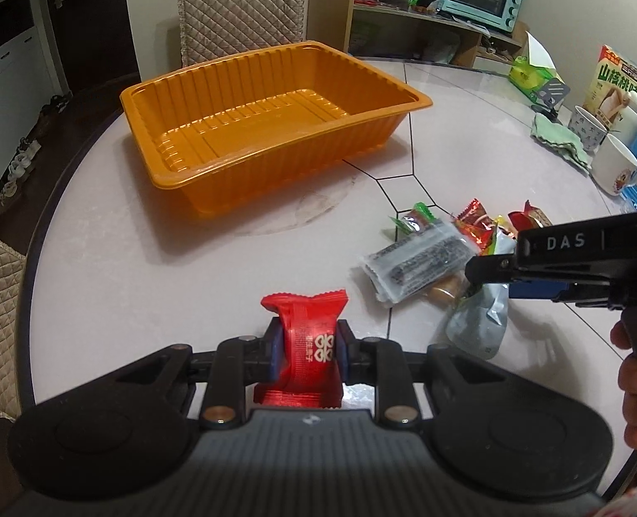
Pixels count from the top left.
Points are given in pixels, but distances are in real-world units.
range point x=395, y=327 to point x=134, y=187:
272 mm
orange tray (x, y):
x=253, y=124
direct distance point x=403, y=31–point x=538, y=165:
1239 mm
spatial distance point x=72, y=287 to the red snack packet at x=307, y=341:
207 mm
